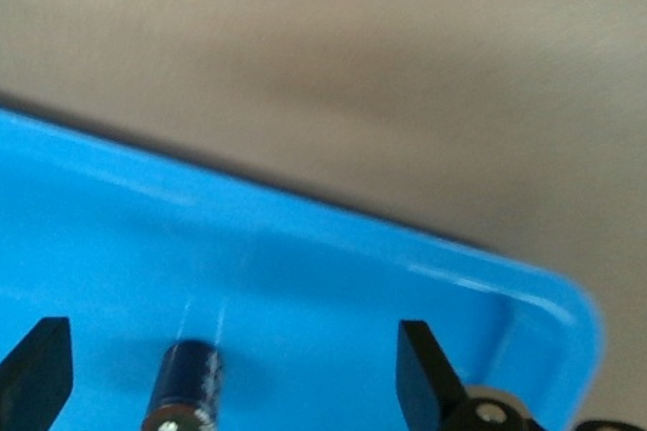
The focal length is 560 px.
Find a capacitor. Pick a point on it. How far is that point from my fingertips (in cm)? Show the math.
Where the fingertips would meet: pixel (233, 350), depth ~ 16.4 cm
Capacitor: pixel (180, 421), depth ~ 21.8 cm
Forward = object depth - fingertip depth = 21.8 - 16.4 = 5.4 cm
Right of the fingertips ~ -2.5 cm
Down from the fingertips ~ 4.9 cm
Distance = sqrt(forward**2 + right**2 + down**2) = sqrt(5.4**2 + (-2.5)**2 + 4.9**2) = 7.7 cm
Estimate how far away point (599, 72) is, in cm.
23.7
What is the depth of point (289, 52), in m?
0.235
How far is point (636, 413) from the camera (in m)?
0.273
